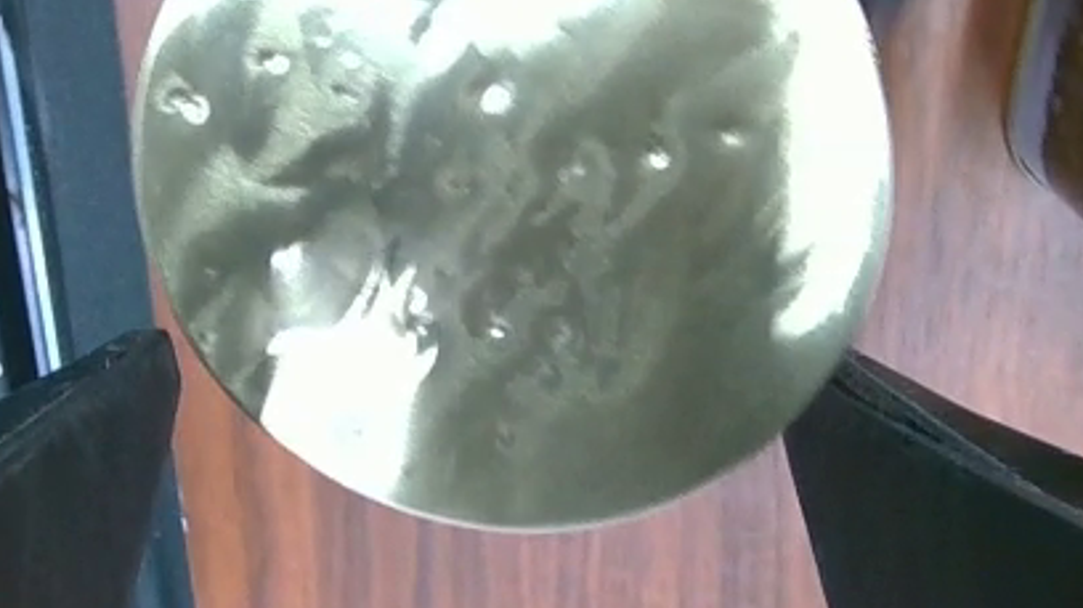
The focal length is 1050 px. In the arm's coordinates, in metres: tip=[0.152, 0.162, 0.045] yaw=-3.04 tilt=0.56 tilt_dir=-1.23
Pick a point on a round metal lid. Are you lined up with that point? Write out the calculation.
Round metal lid: at (516, 131)
Where the gripper would land: (470, 351)
Offset right in the picture: about 0.009 m
Offset up in the picture: about 0.040 m
Picture right, in the arm's axes = (cos(yaw), sin(yaw)) = (cos(-3.04), sin(-3.04)) = (-0.995, -0.101)
Picture up, in the arm's axes = (-sin(yaw), cos(yaw)) = (0.101, -0.995)
Move = offset right * picture right + offset up * picture up = 0.009 * (-0.995, -0.101) + 0.040 * (0.101, -0.995) = (-0.005, -0.041) m
Target = tip + move = (0.152, 0.162) + (-0.005, -0.041) = (0.147, 0.121) m
Length of the move = sqrt((-0.005)^2 + (-0.041)^2) = 0.041 m
Lined up (within 0.02 m)? 0.041 >= 0.02, so no
